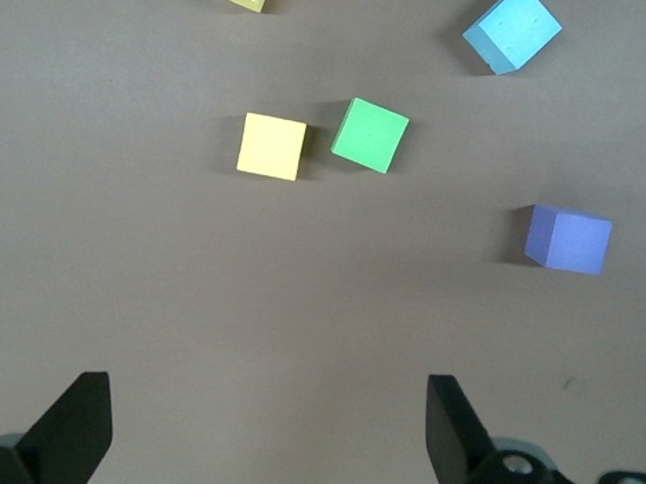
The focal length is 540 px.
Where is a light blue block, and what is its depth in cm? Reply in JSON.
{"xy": [516, 25], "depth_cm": 53.5}
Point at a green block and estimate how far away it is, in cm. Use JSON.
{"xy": [370, 134], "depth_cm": 55.3}
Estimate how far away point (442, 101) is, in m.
0.61
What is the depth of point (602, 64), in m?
0.60
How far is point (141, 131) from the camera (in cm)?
61.5
